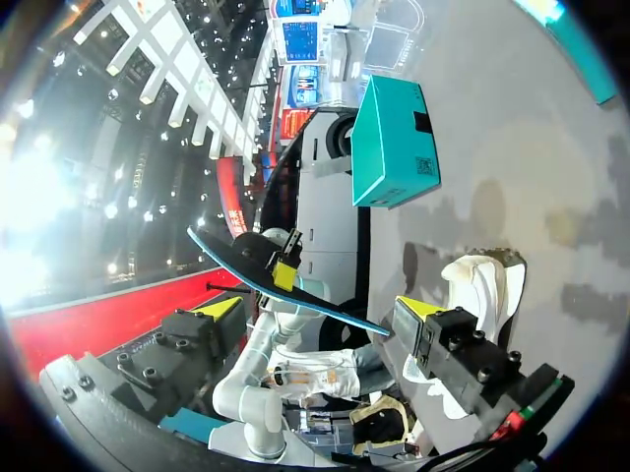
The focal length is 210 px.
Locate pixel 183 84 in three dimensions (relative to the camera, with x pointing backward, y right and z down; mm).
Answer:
(-4484, -4304, -4611)

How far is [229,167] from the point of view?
6521 mm

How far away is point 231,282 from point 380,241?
7107 millimetres

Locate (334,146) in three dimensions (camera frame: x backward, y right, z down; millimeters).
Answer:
(-2784, 238, -1145)

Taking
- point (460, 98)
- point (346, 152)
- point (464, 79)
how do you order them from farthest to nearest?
1. point (346, 152)
2. point (460, 98)
3. point (464, 79)

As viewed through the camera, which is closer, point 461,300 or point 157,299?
point 461,300

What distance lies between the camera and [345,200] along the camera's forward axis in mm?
2757

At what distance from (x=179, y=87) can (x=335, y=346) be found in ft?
26.059

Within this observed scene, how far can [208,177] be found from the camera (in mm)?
6555

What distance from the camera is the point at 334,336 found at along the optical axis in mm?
2580

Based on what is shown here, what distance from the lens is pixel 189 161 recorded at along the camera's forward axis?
5.667m

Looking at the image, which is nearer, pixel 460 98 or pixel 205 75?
pixel 460 98

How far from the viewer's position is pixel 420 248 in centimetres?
50.8

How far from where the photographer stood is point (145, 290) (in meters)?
3.829

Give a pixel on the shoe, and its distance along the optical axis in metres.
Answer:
(479, 296), 0.180 metres

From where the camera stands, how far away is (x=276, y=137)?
7.094 meters

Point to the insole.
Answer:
(253, 274)

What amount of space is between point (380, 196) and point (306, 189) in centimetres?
223.3

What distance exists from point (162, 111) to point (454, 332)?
7305 millimetres
